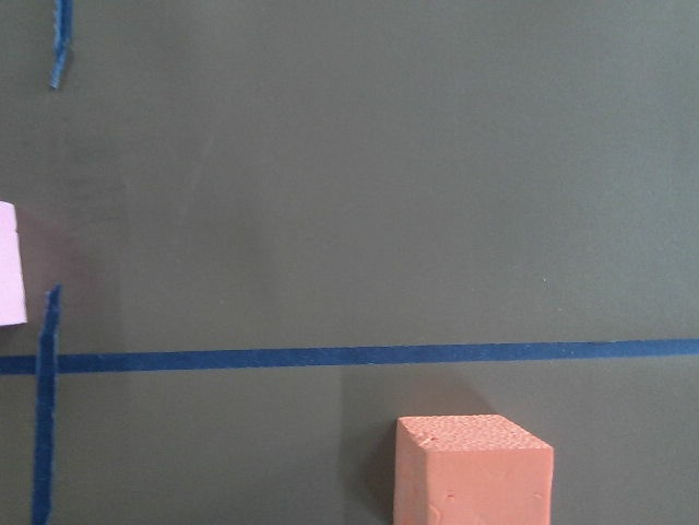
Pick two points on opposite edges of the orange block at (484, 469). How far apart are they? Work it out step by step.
Physical size ≈ 7.9 cm
Edge pixels: (395, 469), (553, 469)
Size in the image = 553 - 395 = 158 px
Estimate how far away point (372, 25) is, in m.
0.287
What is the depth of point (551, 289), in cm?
29.2
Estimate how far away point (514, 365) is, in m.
0.287
